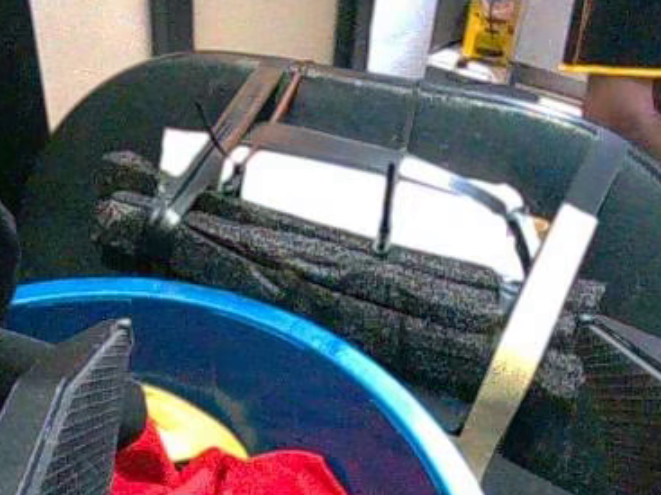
How far is point column 292, row 87 from me, looking through this camera? (in m) Number only.
Answer: 0.392
Which is nearer to the camera, would you say: point column 539, row 189 or point column 72, row 200?
Answer: point column 539, row 189
Check: point column 224, row 494 nearer than 0.1 meters to camera? True or false?
Answer: false
Using depth, how far is point column 72, row 200 from point column 539, row 189? (in m) Number only.
Answer: 0.269
